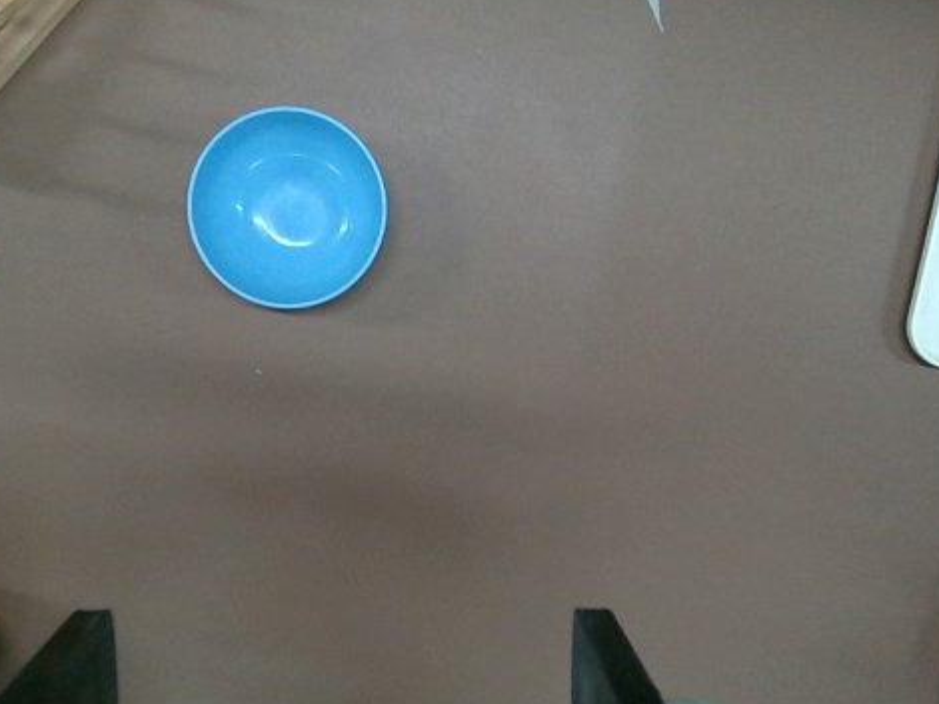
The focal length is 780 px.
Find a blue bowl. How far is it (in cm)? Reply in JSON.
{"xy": [290, 209], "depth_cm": 55.9}
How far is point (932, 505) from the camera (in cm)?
59.8
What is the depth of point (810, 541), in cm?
60.2
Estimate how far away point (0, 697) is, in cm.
11.7
